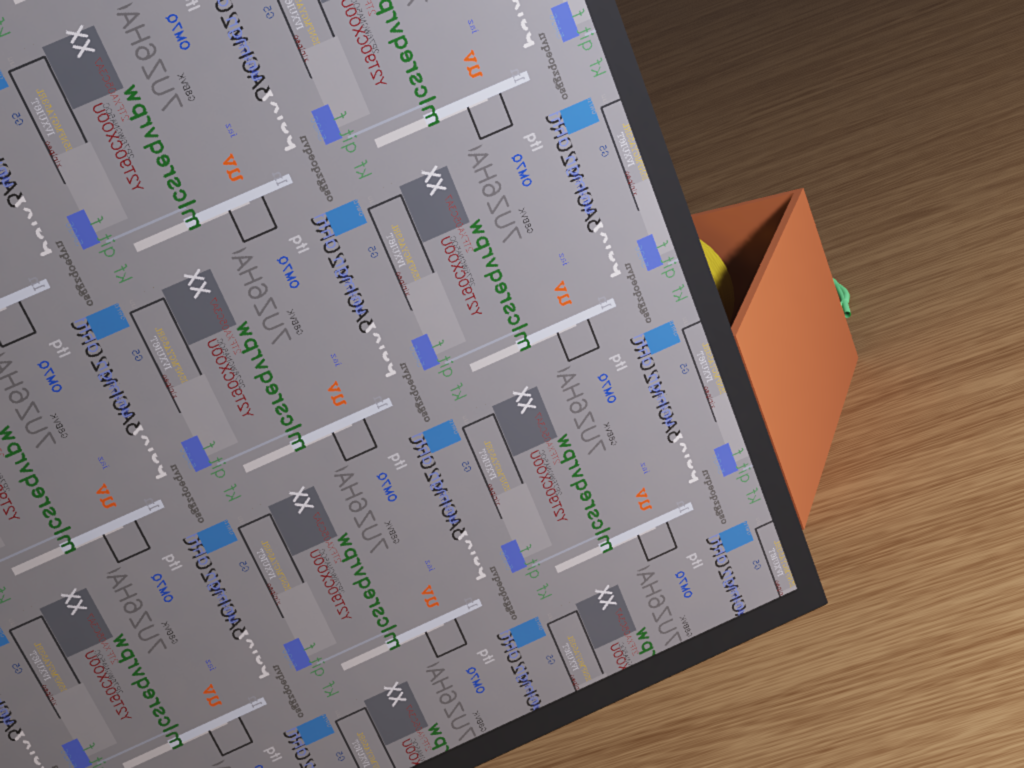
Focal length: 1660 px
For this image, is the camera closer to pixel x=805, y=364 or not, when compared with pixel x=360, y=595?
no

please estimate depth for pixel x=810, y=319
977 mm

How far is it from pixel x=805, y=364 over to pixel x=103, y=656?
521 mm

For this image, determine the depth of pixel x=234, y=285.
509 mm

So how far away from us is pixel x=253, y=197 in this picture?
502 mm

Measure the straight-line distance from pixel x=810, y=319 to pixel x=2, y=191.
589 mm

